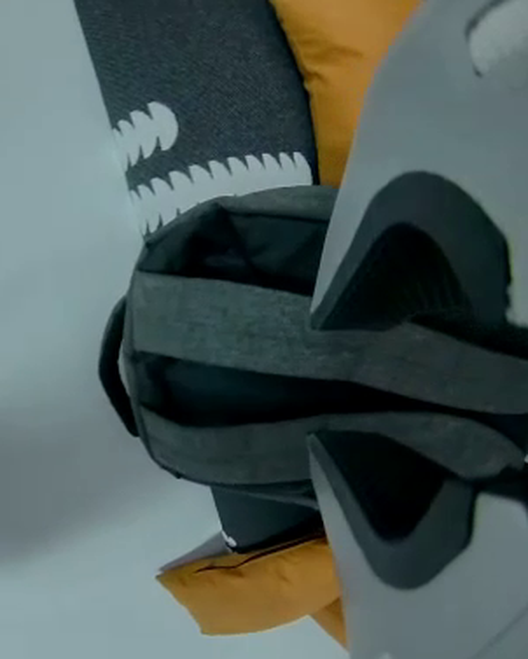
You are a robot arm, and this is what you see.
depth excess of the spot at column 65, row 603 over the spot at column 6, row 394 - 32 mm
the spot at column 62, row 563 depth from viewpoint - 211 mm
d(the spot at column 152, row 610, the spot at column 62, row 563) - 295 mm
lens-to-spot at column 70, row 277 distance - 213 mm
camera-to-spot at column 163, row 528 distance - 335 mm
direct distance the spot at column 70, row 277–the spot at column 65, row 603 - 517 mm
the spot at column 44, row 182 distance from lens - 183 mm
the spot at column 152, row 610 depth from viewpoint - 333 mm
